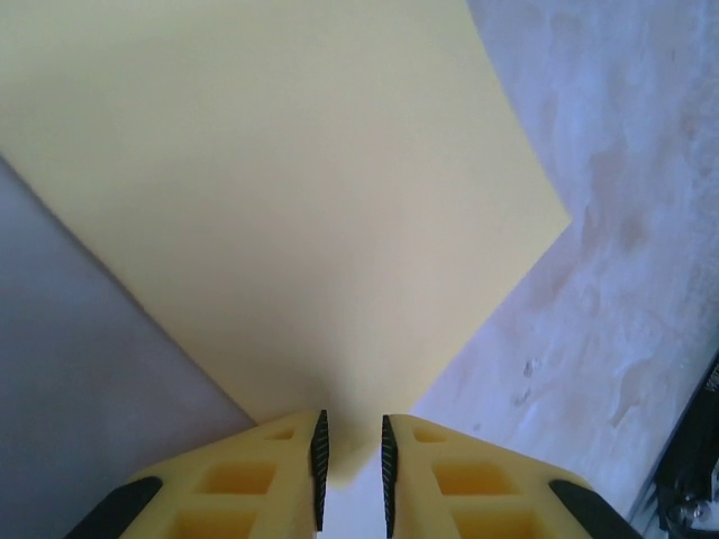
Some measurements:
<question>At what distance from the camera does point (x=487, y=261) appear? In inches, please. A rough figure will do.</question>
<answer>About 5 inches</answer>
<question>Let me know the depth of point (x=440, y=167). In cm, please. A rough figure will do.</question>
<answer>About 11 centimetres</answer>
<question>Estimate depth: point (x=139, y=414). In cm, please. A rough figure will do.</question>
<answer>About 7 centimetres</answer>
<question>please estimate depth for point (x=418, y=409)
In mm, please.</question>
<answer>About 116 millimetres</answer>
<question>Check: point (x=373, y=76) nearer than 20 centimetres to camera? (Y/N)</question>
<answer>Y</answer>
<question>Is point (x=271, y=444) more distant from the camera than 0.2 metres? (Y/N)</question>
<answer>N</answer>
